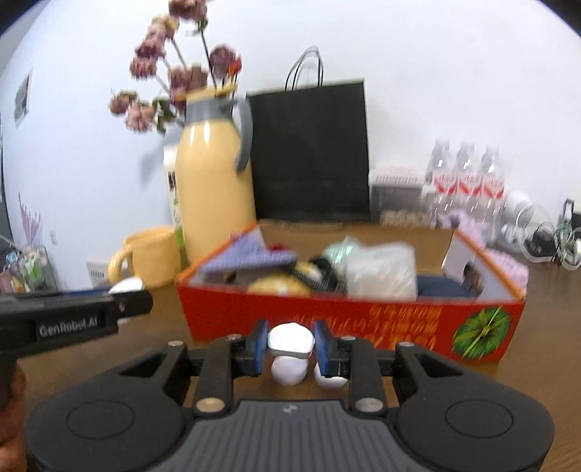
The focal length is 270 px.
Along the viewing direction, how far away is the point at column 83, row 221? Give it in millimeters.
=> Maybe 941 millimeters.
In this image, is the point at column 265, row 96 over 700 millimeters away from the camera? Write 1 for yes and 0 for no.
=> 0
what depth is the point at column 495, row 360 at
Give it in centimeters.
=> 19.1 centimeters, roughly.
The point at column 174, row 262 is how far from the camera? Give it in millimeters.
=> 414 millimeters or so.
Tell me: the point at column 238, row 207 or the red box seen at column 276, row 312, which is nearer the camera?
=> The red box seen at column 276, row 312 is nearer the lens.
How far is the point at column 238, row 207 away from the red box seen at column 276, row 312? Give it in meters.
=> approx 0.262 meters
